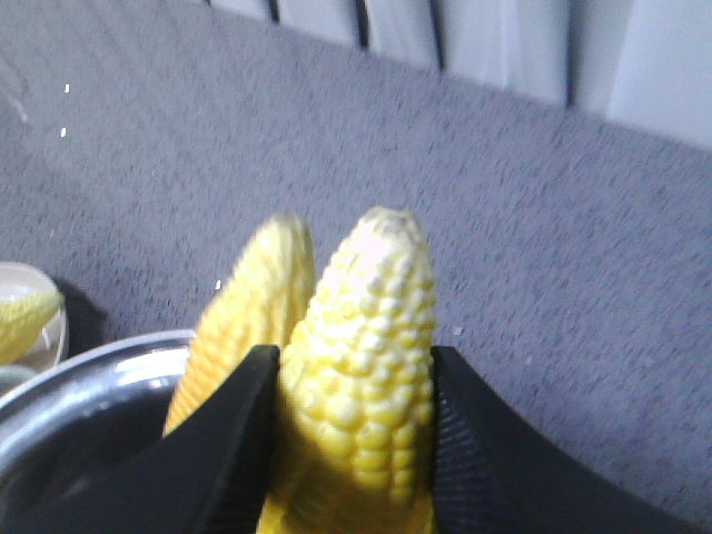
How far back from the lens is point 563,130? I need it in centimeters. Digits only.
38.5
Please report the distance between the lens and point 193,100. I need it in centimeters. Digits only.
52.4
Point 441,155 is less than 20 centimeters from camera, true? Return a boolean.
false
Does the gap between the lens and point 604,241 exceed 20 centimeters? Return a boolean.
true
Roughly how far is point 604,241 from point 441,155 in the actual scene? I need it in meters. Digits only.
0.129
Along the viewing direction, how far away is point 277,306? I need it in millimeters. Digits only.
144
